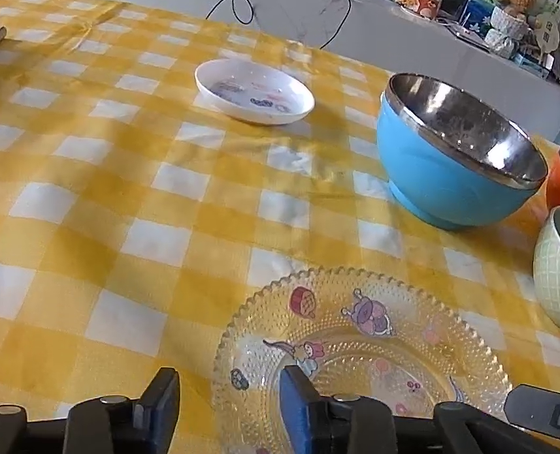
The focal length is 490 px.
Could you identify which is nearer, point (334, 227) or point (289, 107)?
point (334, 227)

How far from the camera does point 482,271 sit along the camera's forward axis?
1.015 ft

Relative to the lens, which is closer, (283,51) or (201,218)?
(201,218)

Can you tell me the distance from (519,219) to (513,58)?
1.523 metres

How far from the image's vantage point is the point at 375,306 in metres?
0.231

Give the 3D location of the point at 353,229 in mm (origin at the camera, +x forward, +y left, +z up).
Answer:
(297, -45, -2)

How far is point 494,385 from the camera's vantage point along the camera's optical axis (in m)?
0.200

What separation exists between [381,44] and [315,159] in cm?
133.3

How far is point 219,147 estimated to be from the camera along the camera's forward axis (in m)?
0.322

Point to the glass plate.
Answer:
(361,370)

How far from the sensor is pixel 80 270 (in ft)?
0.683

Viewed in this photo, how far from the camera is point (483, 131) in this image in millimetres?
353

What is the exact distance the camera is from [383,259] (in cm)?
28.4

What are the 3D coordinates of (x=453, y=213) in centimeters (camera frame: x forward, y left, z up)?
(30.2, -11.2, 1.0)

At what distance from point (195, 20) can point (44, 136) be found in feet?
1.005

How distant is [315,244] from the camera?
274 mm

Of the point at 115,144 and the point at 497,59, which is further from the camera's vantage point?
the point at 497,59

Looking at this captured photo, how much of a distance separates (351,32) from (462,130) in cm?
127.6
